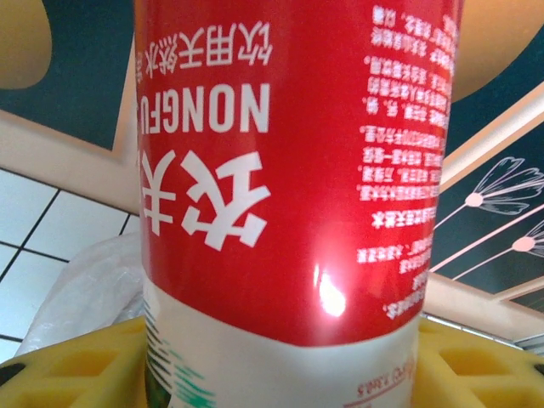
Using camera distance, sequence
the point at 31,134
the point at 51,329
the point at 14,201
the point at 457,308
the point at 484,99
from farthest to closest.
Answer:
the point at 457,308 → the point at 14,201 → the point at 31,134 → the point at 484,99 → the point at 51,329

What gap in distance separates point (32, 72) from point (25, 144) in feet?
0.386

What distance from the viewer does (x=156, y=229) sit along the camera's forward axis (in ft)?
0.203

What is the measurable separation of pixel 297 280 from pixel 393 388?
0.029m

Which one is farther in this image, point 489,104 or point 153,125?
point 489,104

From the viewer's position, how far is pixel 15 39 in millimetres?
312

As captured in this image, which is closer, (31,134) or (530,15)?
(530,15)

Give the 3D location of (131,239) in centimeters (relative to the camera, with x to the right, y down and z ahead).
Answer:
(-9.0, 2.2, 21.8)

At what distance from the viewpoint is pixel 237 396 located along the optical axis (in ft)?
0.180

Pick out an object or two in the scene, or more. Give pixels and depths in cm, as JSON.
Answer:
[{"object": "red label", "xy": [297, 162], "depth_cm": 5.2}]

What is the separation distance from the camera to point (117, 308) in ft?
0.557

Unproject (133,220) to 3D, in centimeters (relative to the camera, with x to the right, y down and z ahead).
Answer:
(-20.5, 2.2, 50.0)

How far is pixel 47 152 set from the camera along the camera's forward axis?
16.78 inches

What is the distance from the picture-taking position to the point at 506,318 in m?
0.701

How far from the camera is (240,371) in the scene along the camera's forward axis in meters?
0.054

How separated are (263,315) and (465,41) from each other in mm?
327

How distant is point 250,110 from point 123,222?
1.609 feet

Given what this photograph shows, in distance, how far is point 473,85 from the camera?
314 millimetres
